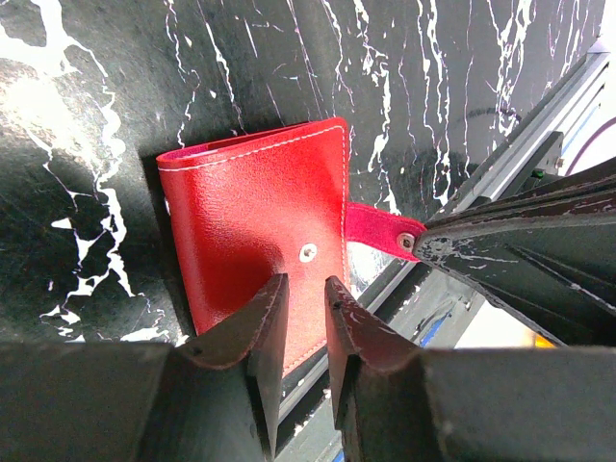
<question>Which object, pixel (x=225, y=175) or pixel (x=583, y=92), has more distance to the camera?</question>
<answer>pixel (x=583, y=92)</answer>
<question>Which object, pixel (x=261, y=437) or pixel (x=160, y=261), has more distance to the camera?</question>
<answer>pixel (x=160, y=261)</answer>
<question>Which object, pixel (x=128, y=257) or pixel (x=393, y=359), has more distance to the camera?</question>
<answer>pixel (x=128, y=257)</answer>
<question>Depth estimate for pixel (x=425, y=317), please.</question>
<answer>about 298 millimetres</answer>
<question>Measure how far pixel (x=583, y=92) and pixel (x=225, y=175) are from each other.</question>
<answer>about 500 millimetres</answer>
